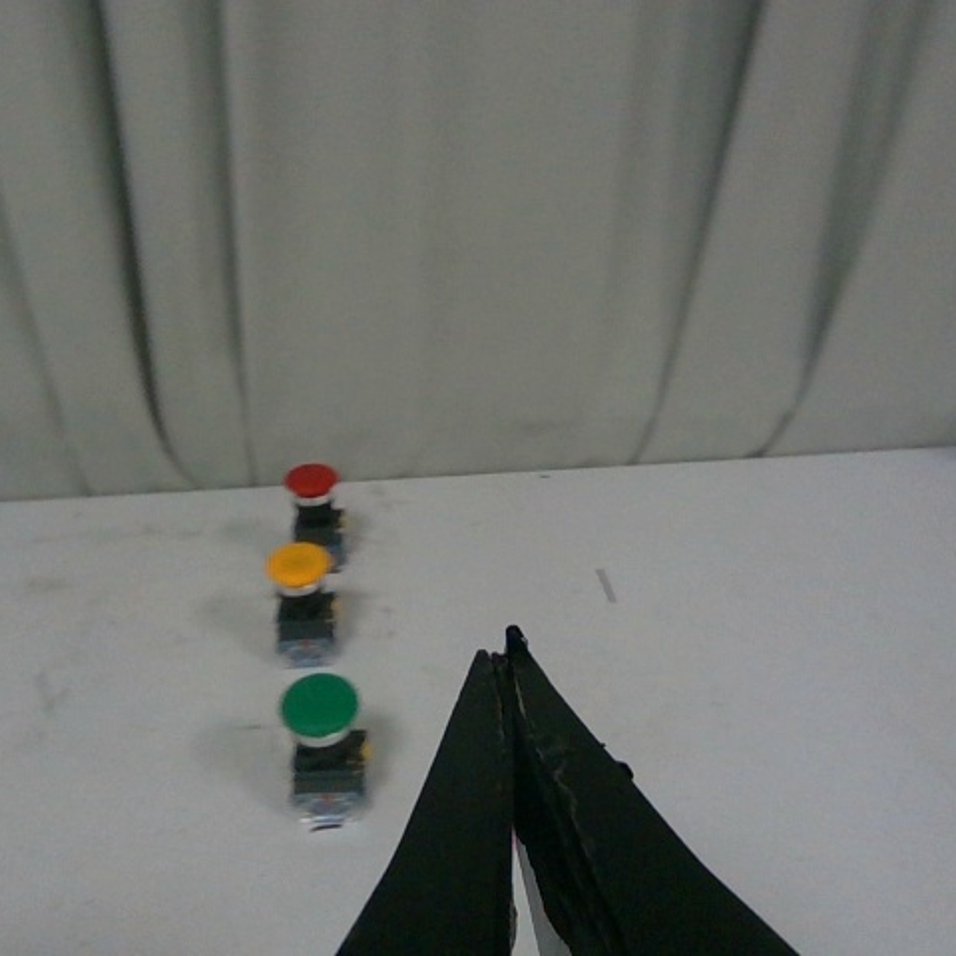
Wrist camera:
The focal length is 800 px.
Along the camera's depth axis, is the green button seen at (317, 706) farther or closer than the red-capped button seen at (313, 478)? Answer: closer
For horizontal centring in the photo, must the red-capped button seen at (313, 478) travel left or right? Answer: right
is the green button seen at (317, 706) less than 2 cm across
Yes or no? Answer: No
